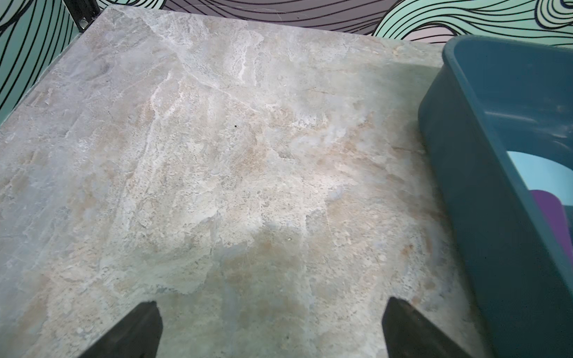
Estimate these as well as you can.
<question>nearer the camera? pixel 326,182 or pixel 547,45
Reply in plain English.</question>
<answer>Pixel 326,182 is nearer.</answer>
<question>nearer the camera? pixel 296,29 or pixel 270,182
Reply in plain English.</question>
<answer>Pixel 270,182 is nearer.</answer>
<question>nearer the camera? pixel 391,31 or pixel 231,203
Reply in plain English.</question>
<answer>Pixel 231,203 is nearer.</answer>
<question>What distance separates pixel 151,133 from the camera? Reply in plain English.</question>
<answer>It's 20.6 cm away.</answer>
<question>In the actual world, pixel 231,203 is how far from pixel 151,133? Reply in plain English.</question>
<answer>approx 10.2 cm</answer>
